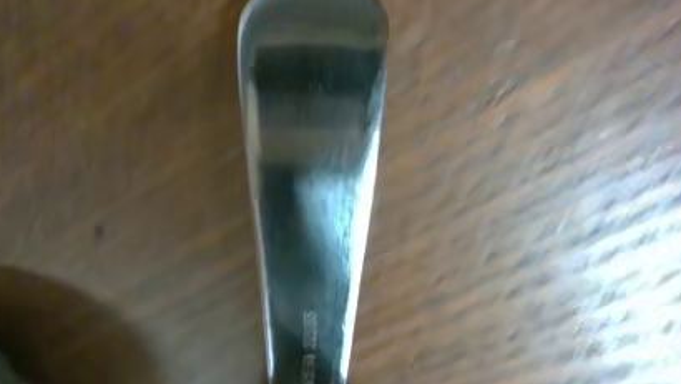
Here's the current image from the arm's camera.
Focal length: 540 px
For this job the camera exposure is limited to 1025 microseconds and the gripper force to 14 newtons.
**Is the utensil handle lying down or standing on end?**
It is lying down on the surface.

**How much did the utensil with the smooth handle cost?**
Can't tell from the photo.

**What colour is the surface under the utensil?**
Brown

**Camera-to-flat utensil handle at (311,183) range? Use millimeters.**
The distance between the lens and the flat utensil handle at (311,183) is 79 mm.

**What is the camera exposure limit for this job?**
1025 microseconds

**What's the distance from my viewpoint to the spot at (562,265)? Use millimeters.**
The spot at (562,265) has a depth from the camera of 85 mm.

